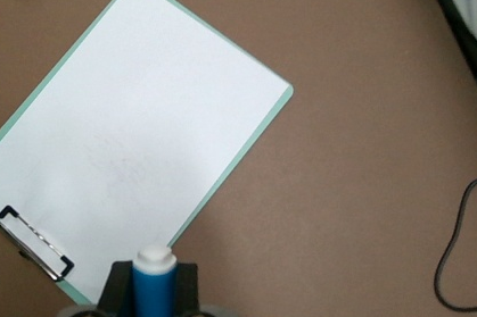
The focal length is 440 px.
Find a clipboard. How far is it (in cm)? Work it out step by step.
Position in the image: (129, 135)
Edges: (27, 255), (218, 33)
Apparent span = √((218 − 27)² + (255 − 33)²) = 293 px
Actual span ≈ 30.5 cm
Depth = focal length × actual span ÷ apparent span = 440 × 30.5 ÷ 293 = 45.8 cm
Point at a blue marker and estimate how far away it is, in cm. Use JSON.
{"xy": [154, 265], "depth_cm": 14.9}
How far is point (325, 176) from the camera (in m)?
0.442
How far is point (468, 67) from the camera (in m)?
0.452
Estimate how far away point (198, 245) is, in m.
0.439
